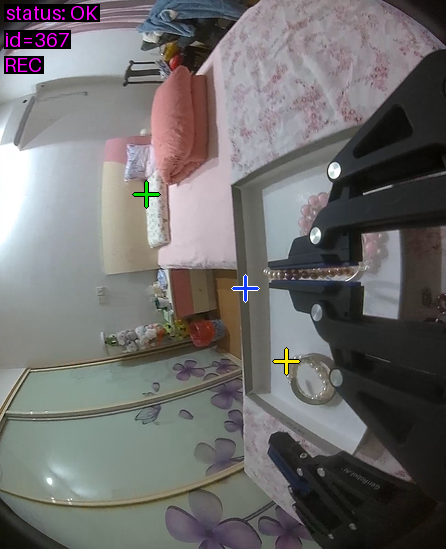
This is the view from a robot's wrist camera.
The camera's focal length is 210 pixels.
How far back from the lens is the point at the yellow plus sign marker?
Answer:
26.3 centimetres.
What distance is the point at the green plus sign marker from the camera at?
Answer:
It's 183.1 centimetres away.
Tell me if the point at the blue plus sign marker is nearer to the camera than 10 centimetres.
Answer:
No
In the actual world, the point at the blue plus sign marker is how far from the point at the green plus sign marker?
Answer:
Estimated: 189.9 centimetres.
